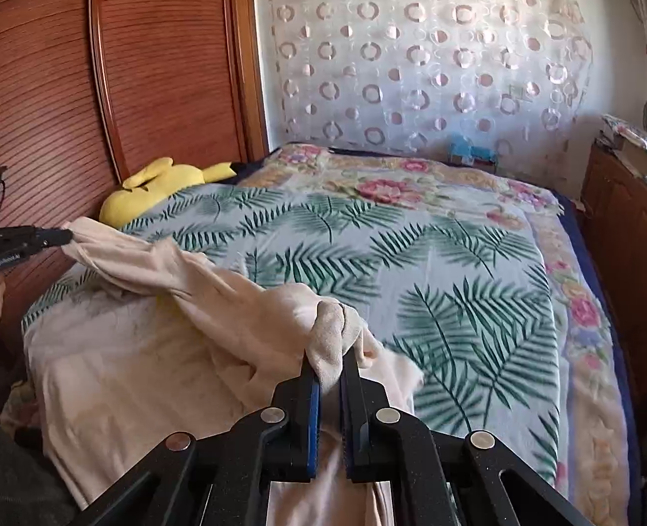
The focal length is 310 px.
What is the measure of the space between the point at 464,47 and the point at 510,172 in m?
0.879

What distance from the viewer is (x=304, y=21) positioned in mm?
1740

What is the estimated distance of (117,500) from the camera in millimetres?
37

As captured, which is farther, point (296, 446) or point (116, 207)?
point (116, 207)

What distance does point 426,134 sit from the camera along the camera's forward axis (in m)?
1.883

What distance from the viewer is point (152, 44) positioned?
2.647ft

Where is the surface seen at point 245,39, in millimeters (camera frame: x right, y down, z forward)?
(-565, -1623, 1748)

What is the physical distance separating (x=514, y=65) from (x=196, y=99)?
182.0 centimetres

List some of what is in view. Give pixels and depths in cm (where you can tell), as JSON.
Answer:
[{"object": "wooden wardrobe", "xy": [57, 90]}, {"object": "floral blanket", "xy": [404, 184], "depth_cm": 113.5}]

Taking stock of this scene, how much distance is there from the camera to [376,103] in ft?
6.282

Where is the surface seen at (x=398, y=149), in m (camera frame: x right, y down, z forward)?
(0.519, -0.798, 2.023)

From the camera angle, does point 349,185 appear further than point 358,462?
Yes

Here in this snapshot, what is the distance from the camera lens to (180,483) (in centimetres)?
4.8

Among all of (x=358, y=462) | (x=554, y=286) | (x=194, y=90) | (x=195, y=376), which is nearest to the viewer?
(x=358, y=462)

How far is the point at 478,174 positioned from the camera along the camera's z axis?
4.032 ft

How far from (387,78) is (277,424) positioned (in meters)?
2.191

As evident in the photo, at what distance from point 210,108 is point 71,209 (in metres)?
0.754

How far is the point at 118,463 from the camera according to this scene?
11.5 centimetres
